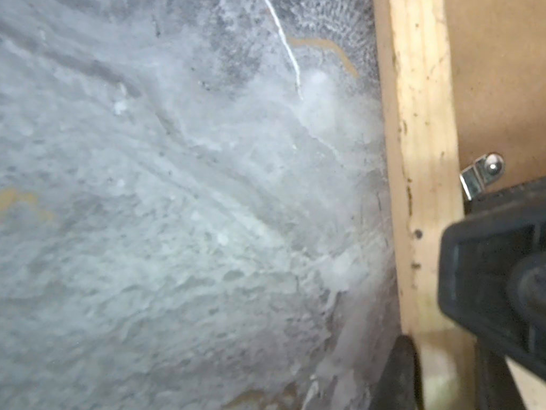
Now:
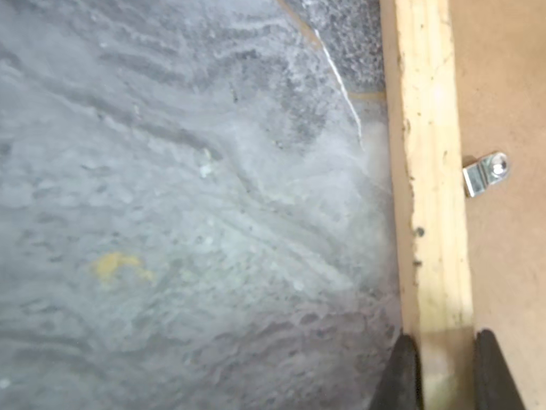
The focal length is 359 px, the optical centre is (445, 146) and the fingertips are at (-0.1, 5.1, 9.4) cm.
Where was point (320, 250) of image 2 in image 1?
[249, 202]
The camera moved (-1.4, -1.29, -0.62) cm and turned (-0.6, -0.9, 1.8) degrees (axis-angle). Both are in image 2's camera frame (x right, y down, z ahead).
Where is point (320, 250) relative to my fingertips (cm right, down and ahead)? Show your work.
Match in image 1: (249, 202)
Lens distortion: small
With the camera's turn undone = (249, 202) rotated by (0.6, 0.9, -1.8) degrees = (258, 204)
Parallax in x = 258 − 320 = -62 px
Pixels from centre = 258 − 445 = -187 px
Depth = (focal length × move right − pixels from centre × move ahead) / parallax = (359 × (-1.4) − (-187) × (-0.62)) / (-62) = (-502.6 − 115.94) / (-62) = -618.54 / (-62) = 10.0 cm
Right of the camera ≈ -3.5 cm
Down from the camera ≈ 2.7 cm
Offset = (right, down, depth) − fingertips = (-3.5, 2.7, 10.0) − (-0.1, 5.1, 9.4) = (-3.4, -2.4, 0.6) cm
If I closed now, would that point be between the fingertips? no
